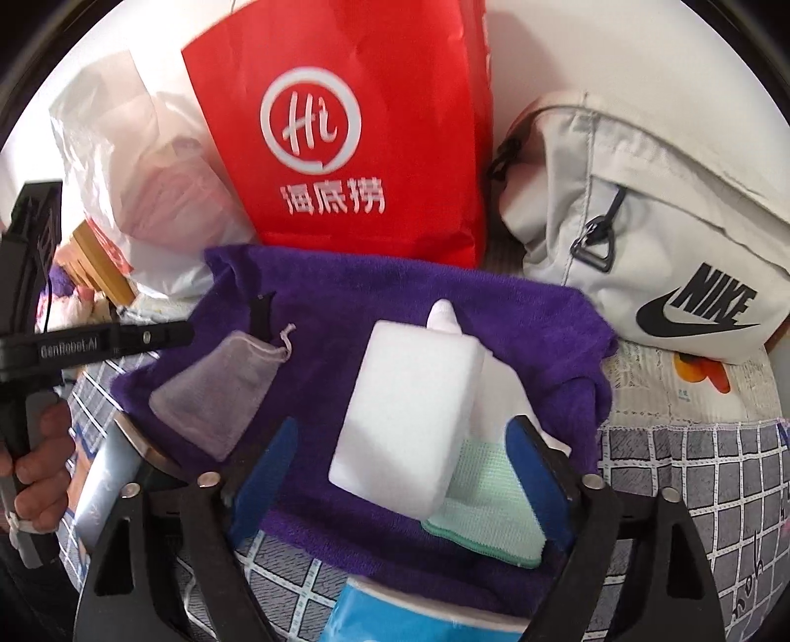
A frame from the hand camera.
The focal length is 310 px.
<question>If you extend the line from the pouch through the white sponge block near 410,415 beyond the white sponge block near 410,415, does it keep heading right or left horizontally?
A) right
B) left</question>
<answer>A)</answer>
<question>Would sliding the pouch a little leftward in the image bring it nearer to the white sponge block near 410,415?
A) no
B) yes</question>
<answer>A)</answer>
